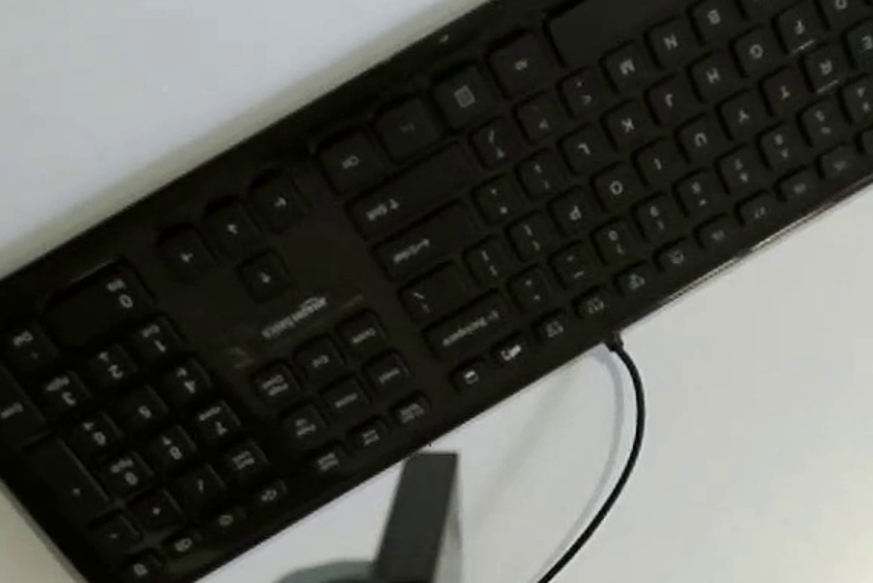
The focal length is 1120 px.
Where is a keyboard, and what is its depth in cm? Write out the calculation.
Location: (464, 218)
Edges: (420, 41), (595, 345)
Span in pixels = √((595 − 420)² + (345 − 41)²) = 351 px
Real span ≈ 13.5 cm
Distance = focal length × real span / span in pixels = 1120 × 13.5 / 351 = 43.1 cm
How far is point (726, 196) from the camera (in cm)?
44.8
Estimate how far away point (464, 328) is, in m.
0.436
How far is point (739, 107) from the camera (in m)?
0.433
